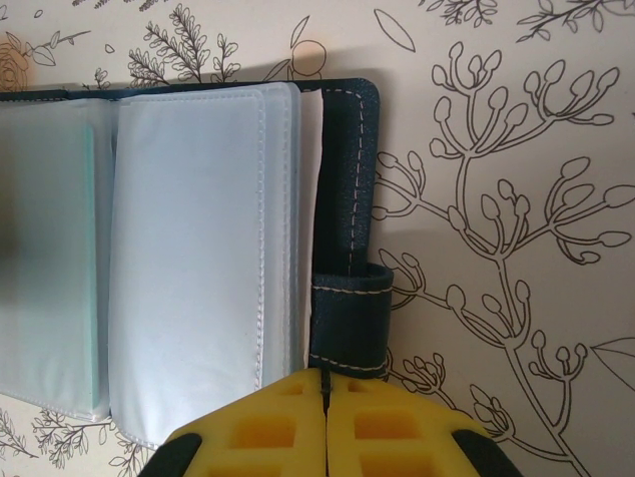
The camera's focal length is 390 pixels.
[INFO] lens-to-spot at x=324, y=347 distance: 0.09 meters
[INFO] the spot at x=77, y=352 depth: 0.12 meters
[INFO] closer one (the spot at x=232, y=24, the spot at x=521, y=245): the spot at x=521, y=245
